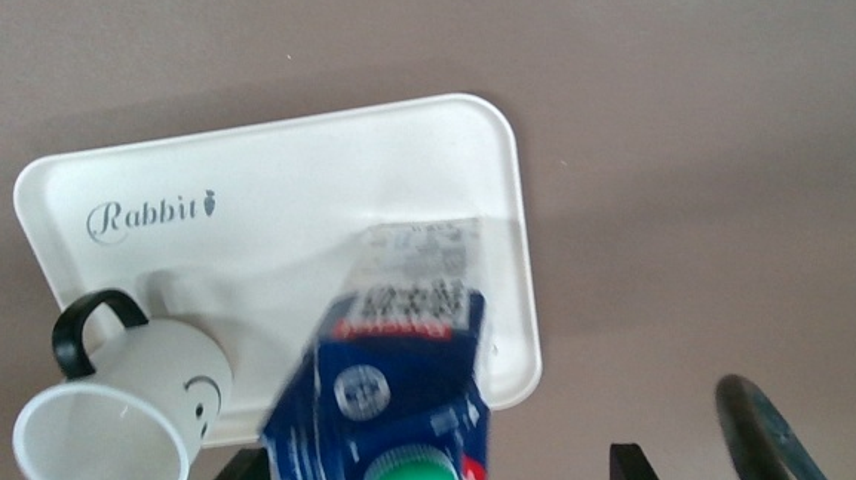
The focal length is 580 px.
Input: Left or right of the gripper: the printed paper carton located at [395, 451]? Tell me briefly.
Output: The printed paper carton located at [395, 451]? left.
